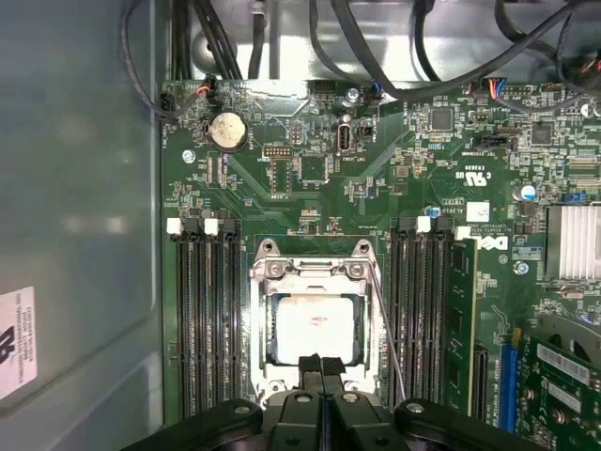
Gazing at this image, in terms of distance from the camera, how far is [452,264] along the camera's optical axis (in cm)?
21.1

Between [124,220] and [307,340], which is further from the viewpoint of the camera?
[307,340]

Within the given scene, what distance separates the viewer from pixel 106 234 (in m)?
0.165

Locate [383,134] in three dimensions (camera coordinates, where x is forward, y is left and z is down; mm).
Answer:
(218, -49, -56)

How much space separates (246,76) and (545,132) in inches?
7.17

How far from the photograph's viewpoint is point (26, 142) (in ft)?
0.378

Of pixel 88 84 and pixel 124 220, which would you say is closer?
pixel 88 84

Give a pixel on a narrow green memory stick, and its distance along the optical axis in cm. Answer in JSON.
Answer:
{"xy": [461, 318], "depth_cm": 19.9}

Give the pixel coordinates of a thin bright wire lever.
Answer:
[389, 331]

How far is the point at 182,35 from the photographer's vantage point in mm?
230

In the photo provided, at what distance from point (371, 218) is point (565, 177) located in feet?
0.386

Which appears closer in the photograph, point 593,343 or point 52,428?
point 52,428

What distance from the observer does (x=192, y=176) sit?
220mm

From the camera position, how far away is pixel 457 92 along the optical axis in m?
0.216

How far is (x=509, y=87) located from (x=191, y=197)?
0.651ft

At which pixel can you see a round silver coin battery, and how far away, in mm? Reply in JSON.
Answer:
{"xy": [227, 132], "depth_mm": 212}

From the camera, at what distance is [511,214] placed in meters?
0.219

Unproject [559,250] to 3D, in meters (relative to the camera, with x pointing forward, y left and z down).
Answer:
(0.211, -0.149, 0.012)

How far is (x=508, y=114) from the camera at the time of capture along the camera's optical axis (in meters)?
0.216

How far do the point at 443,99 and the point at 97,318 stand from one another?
214 mm
